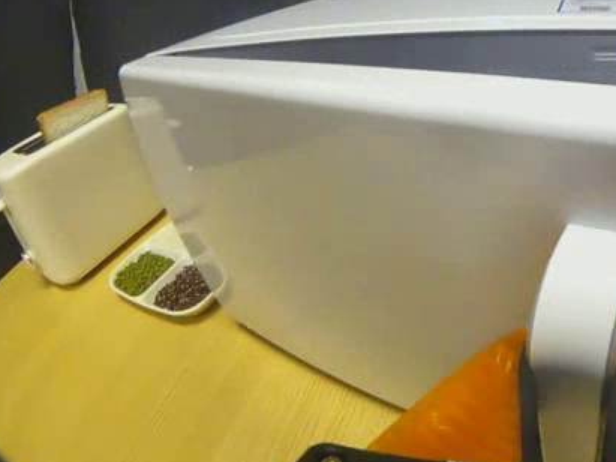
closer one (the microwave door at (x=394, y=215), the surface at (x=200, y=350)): the microwave door at (x=394, y=215)
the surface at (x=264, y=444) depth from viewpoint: 31.7cm
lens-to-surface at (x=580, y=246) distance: 11.2cm
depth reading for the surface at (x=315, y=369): 36.3cm
